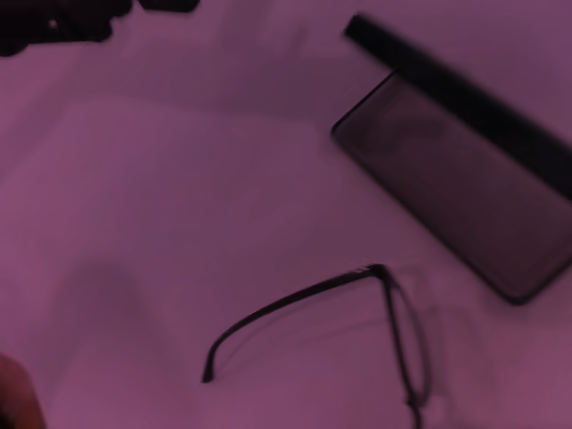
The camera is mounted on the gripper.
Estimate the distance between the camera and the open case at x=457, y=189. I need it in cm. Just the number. 30.9
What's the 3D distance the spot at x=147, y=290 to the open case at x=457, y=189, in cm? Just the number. 21.3
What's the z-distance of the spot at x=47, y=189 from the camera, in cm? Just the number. 46.0
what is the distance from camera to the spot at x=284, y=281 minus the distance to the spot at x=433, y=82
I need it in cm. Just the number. 6.1
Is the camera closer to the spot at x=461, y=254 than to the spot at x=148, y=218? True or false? True.
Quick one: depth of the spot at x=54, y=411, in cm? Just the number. 36.4
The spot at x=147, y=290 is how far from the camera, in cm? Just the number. 37.2
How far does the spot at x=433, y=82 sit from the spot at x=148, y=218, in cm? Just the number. 22.7
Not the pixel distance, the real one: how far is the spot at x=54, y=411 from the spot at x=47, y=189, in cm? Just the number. 18.7
